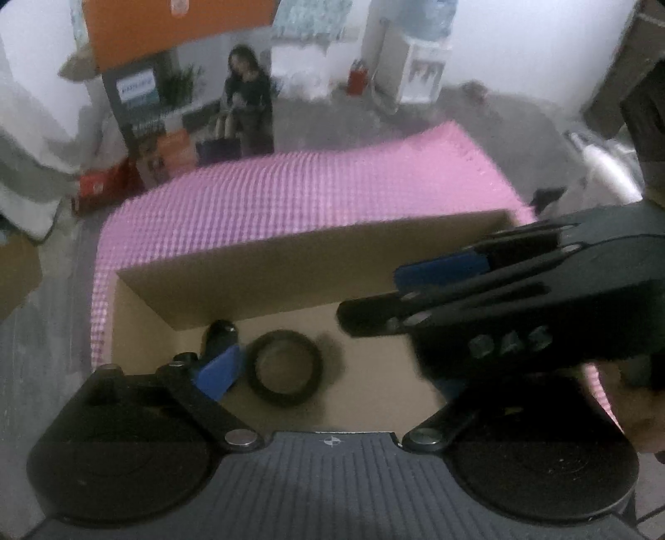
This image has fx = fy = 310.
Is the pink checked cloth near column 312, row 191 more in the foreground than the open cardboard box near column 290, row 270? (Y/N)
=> N.
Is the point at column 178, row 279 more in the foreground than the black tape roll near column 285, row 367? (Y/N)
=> Y.
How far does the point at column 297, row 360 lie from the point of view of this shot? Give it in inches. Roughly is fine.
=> Roughly 10 inches.
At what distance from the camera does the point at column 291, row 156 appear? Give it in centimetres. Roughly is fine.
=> 44 centimetres or so.
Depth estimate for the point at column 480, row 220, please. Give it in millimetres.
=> The camera is 231 millimetres from the point at column 480, row 220.
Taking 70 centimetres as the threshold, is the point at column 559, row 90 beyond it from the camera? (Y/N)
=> Y.
